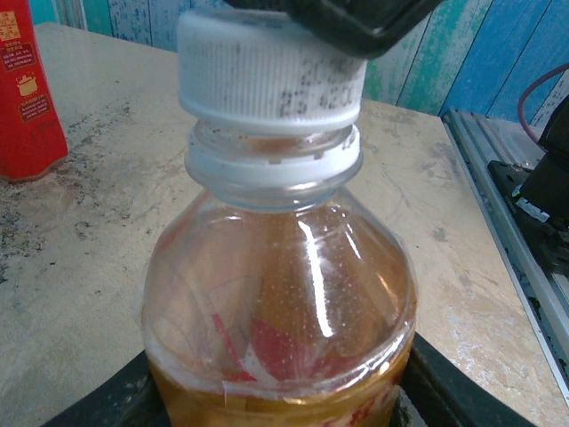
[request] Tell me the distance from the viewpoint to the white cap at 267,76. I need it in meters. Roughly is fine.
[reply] Roughly 0.04 m
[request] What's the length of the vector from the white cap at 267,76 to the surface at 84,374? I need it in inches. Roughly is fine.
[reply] Roughly 8 in
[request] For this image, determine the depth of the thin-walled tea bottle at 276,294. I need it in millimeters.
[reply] Roughly 60 mm
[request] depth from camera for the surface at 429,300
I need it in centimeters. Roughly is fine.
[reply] Roughly 27 cm
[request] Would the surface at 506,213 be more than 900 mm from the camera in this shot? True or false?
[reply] False
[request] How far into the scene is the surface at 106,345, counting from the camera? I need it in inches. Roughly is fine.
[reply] Roughly 8 in
